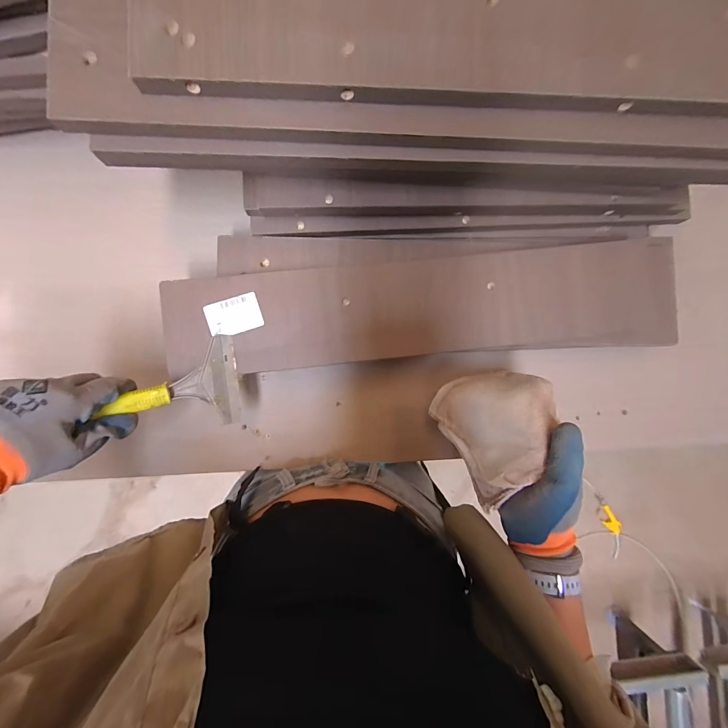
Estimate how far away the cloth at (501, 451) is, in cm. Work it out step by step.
Edge pixels: (469, 376), (531, 485)
True span: about 14.0 cm
Span in pixels = sqrt((531 - 469)^2 + (485 - 376)^2) = 125 px
Focal length: about 340 px
Distance = focal length * true span / span in pixels = 340 * 14.0 / 125 = 38.1 cm
